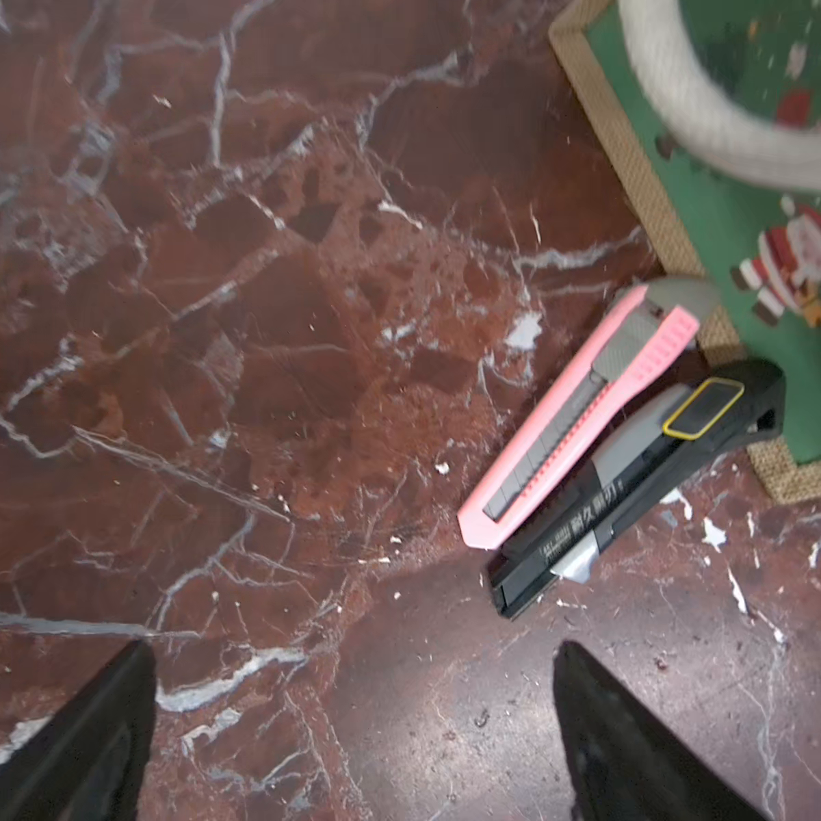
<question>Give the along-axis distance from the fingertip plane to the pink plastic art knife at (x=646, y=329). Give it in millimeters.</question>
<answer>145 millimeters</answer>
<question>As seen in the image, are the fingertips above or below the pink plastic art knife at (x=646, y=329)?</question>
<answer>Below</answer>
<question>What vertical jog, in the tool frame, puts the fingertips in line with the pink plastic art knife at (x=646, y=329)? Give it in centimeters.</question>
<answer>Up: 2 centimeters</answer>
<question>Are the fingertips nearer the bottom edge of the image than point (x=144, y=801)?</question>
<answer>No</answer>
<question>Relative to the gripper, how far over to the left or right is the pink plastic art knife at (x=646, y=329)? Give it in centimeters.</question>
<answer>Right: 13 centimeters</answer>
